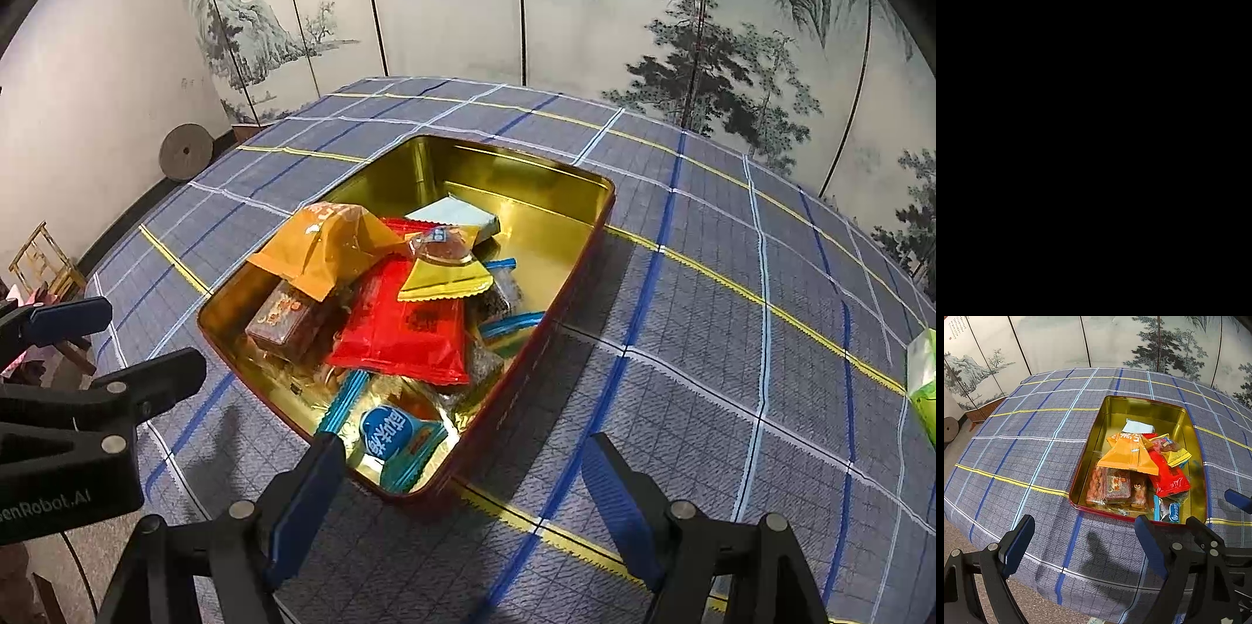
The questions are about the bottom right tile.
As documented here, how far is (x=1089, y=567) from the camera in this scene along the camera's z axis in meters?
0.160

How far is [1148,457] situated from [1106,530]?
111 millimetres

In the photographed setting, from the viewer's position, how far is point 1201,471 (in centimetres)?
17.5

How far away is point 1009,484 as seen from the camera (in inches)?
9.40

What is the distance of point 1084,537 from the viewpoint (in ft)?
0.604

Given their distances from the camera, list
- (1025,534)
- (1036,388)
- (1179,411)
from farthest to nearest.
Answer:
(1036,388), (1179,411), (1025,534)

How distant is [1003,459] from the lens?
275 mm

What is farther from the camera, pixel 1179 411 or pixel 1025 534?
pixel 1179 411

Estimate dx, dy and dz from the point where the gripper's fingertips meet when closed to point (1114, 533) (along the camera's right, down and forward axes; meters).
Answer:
(0.036, 0.044, 0.056)

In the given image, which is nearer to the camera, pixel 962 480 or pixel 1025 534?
pixel 1025 534

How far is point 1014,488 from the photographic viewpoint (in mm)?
233

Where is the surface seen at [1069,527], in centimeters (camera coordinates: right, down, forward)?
(-3.9, 8.0, 19.2)

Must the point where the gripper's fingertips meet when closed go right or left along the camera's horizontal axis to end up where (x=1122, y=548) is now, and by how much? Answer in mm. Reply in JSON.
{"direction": "right", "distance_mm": 47}

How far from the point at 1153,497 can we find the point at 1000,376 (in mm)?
1571

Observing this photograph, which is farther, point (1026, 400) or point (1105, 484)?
point (1026, 400)

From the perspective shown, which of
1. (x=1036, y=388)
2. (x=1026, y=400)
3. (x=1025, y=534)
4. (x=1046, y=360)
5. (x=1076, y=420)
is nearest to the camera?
(x=1025, y=534)

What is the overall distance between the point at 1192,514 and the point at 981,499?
1.266 ft

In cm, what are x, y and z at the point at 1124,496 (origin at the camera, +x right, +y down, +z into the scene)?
(3.1, 3.1, 16.7)

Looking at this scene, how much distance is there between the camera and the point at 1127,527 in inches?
7.38

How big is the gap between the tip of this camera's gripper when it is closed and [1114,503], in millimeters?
71

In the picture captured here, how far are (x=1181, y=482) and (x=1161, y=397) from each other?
0.985 feet

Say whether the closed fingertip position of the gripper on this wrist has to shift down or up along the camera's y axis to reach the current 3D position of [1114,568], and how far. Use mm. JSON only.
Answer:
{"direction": "down", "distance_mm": 86}

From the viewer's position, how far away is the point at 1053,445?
279 mm

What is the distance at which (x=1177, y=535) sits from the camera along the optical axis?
0.171 meters

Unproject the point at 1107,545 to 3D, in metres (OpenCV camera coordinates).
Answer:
(0.014, 0.100, 0.175)

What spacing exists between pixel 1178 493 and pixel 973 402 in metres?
2.112

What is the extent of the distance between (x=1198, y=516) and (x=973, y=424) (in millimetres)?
2577
